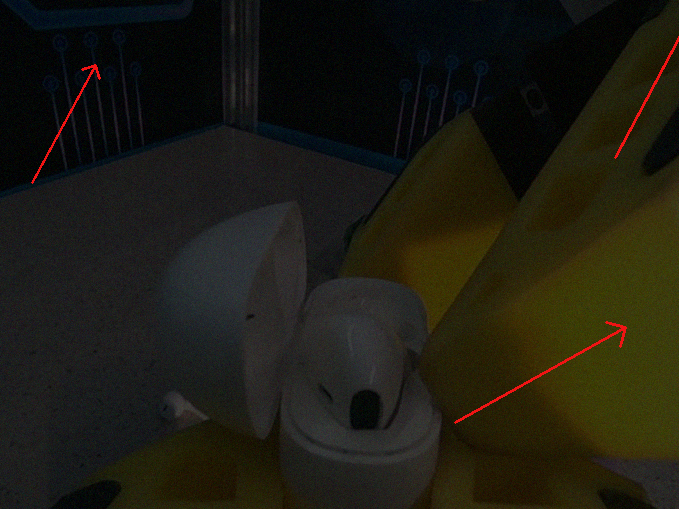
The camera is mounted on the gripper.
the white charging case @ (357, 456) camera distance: 2.3 in
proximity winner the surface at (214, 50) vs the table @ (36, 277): the table @ (36, 277)
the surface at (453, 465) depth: 2.6 in
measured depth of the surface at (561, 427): 2.3 in
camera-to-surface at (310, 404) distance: 2.5 in
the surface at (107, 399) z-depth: 12.1 in
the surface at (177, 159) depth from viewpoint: 24.7 in
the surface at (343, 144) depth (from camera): 29.6 in
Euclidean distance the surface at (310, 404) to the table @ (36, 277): 16.0 in
